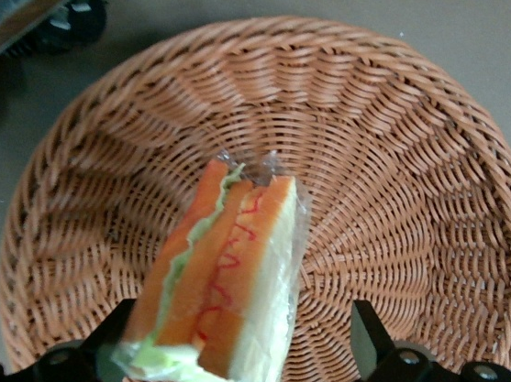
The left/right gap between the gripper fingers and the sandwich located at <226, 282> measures 0.6 cm left.
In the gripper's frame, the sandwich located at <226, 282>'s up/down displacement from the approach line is 2.5 cm up.
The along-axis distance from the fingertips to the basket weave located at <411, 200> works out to 7.7 cm.
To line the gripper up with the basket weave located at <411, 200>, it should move 10.2 cm right and 3.6 cm up.
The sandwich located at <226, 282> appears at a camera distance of 13.2 cm.
